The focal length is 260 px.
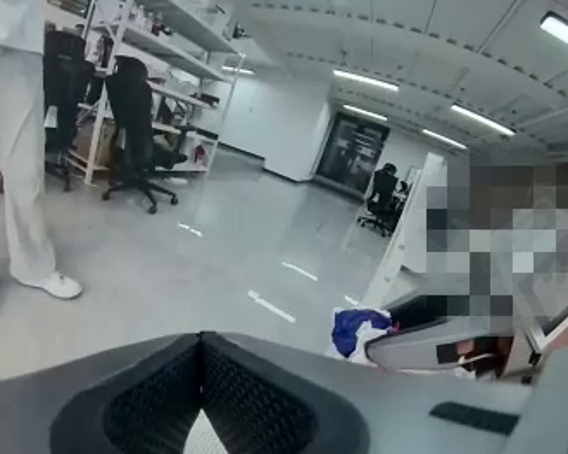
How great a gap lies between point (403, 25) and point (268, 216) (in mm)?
3087

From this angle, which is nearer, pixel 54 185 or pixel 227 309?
pixel 227 309

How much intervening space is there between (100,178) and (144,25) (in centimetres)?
150.7

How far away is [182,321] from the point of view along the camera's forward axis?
100.4 cm

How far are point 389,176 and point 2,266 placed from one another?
491.3 centimetres

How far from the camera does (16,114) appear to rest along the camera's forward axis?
428mm

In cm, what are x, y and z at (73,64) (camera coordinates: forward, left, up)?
(112.2, 129.1, 107.9)

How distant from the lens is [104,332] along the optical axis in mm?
750

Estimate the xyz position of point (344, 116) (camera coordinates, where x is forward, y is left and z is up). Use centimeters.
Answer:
(574.1, -143.5, 241.7)

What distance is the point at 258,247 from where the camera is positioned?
2089mm

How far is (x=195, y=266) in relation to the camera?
56.93 inches

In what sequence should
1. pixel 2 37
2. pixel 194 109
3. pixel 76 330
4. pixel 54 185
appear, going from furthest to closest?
pixel 194 109 → pixel 54 185 → pixel 76 330 → pixel 2 37

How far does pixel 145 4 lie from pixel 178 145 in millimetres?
1626

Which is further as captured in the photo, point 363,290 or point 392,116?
point 392,116

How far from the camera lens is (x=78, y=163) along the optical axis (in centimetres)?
186.1

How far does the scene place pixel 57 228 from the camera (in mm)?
1089

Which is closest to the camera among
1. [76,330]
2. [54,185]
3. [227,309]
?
[76,330]

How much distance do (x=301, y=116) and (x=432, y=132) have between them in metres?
3.001

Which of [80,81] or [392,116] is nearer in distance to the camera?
[80,81]

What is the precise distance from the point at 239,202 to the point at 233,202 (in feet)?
0.337

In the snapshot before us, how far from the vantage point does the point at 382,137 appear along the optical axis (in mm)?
5728

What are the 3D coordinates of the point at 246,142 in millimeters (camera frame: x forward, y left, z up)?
(5704, 796, 1917)

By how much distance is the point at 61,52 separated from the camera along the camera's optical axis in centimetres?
101.2
